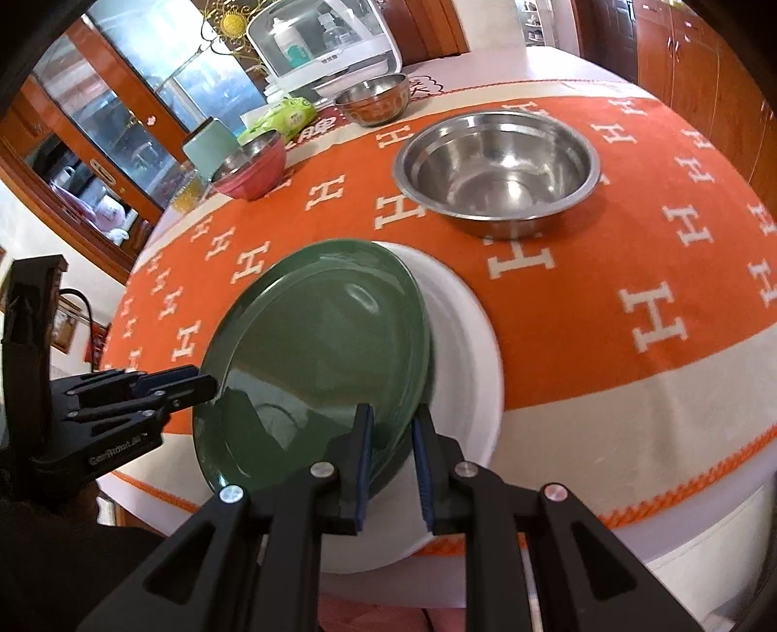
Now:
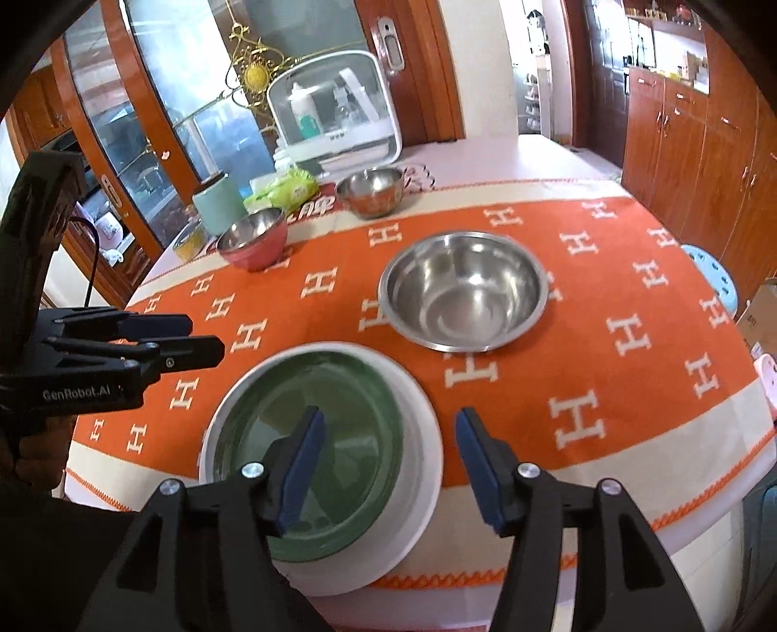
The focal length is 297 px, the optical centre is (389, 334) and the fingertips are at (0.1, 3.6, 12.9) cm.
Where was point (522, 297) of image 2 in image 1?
[565, 173]
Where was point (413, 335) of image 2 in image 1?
[442, 209]
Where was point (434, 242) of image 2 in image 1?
[456, 123]
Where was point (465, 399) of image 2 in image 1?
[519, 292]
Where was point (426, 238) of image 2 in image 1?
[444, 121]
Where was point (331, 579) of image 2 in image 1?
[360, 548]
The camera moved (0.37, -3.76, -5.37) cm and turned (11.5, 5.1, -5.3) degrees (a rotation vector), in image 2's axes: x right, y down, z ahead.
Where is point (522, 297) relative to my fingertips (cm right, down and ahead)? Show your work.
In image 1: (565, 173)
Lens distortion: too large to triangulate
Depth by eye ≈ 25.6 cm
Right of the camera ≈ 12.4 cm
Down from the camera ≈ -3.5 cm
From the fingertips = (right, down, depth) - fingertips = (12.4, -3.5, 25.6) - (0.1, 3.6, 12.9) = (12.3, -7.1, 12.7) cm
Is that point where the fingertips would close? no
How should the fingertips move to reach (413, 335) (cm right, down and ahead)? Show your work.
In image 1: (442, 209)
Lens distortion: too large to triangulate
Depth by eye ≈ 22.6 cm
Right of the camera = (x - centre x) · depth / focal length = (413 - 389) · 22.6 / 297 = 1.8 cm
Down from the camera = (y - centre y) · depth / focal length = (335 - 334) · 22.6 / 297 = 0.1 cm
From the fingertips = (right, down, depth) - fingertips = (1.8, 0.1, 22.6) - (0.1, 3.6, 12.9) = (1.7, -3.5, 9.7) cm
Is that point where the fingertips would close? no
